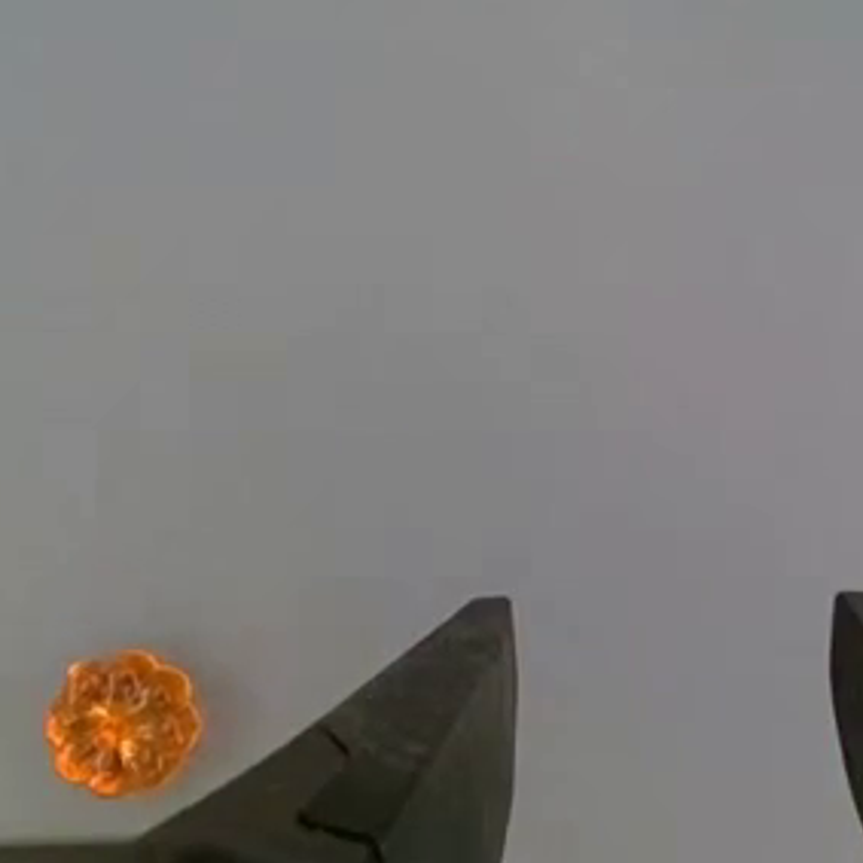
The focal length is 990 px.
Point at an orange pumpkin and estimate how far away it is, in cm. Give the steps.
Location: (126, 718)
Endpoints: (91, 790), (158, 656)
Span in pixels = sqrt((158 - 91)^2 + (790 - 656)^2) = 150 px
True span: about 2.3 cm
Distance = focal length * true span / span in pixels = 990 * 2.3 / 150 = 15.2 cm
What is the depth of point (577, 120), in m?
0.173
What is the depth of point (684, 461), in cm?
17.7
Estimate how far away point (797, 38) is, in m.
0.178
